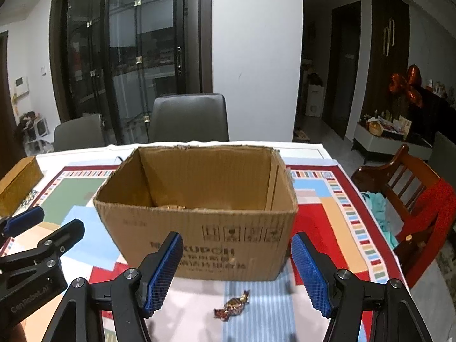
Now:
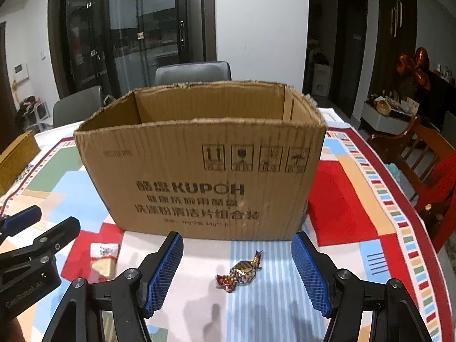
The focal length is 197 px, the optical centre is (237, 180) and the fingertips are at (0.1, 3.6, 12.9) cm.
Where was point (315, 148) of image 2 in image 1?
[287, 226]
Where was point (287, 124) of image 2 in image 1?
[264, 213]
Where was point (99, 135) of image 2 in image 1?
[118, 209]
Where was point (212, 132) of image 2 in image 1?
[209, 218]
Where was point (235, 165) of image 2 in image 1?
[227, 238]
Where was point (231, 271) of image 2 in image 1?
[225, 306]
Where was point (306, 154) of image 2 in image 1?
[280, 231]
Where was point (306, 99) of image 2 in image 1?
[287, 173]
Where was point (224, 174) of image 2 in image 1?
[218, 242]
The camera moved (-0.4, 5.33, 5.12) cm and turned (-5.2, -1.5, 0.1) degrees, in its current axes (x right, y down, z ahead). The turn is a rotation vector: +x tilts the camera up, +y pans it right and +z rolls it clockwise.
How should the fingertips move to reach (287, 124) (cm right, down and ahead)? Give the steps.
Same point in image 1: (264, 213)
Lens distortion: small
Corrected for the turn = (264, 213) rotated by (5.2, 1.5, -0.1) degrees = (269, 195)
Shift in y = 195 - 124 = 71 px
Pixels from centre = 195 - 180 = 15 px
Depth = (focal length · move down - pixels from centre · move ahead) / shift = (197 · 5.33 - 15 · 5.12) / 71 = (1050.01 - 76.8) / 71 = 973.21 / 71 = 13.7 cm
Right of the camera ≈ 3.7 cm
Down from the camera ≈ -4.2 cm
Offset = (right, down, depth) - fingertips = (3.7, -4.2, 13.7) - (0.1, 3.6, 12.9) = (3.6, -7.8, 0.8) cm
Between the fingers? no
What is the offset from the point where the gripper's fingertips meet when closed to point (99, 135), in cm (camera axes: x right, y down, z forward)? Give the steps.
Same point in image 1: (118, 209)
Lens distortion: too large to triangulate
Depth by eye ≈ 13.6 cm
Right of the camera ≈ -11.9 cm
Down from the camera ≈ -3.9 cm
Offset = (right, down, depth) - fingertips = (-11.9, -3.9, 13.6) - (0.1, 3.6, 12.9) = (-12.0, -7.5, 0.7) cm
Between the fingers? no
